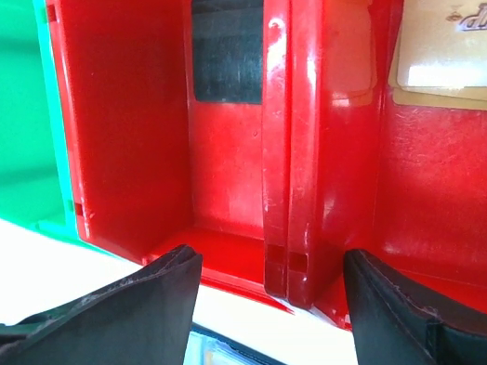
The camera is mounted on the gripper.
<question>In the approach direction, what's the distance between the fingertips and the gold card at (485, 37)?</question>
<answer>~6.2 cm</answer>
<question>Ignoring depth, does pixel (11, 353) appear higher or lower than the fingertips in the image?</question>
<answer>Lower</answer>
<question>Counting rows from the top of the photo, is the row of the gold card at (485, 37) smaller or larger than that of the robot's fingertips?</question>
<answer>Smaller</answer>
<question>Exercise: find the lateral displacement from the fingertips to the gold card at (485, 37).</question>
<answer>Right 8.6 cm</answer>
